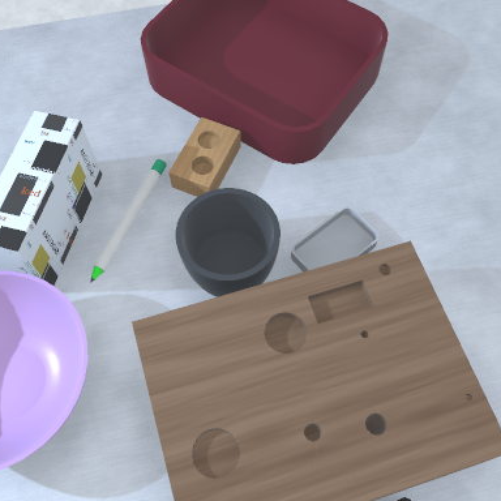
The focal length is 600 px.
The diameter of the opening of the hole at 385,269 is 0.9 cm.
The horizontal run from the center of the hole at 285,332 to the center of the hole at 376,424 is 8.4 cm.
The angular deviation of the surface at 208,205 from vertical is 4 deg.
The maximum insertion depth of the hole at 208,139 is 0.6 cm.
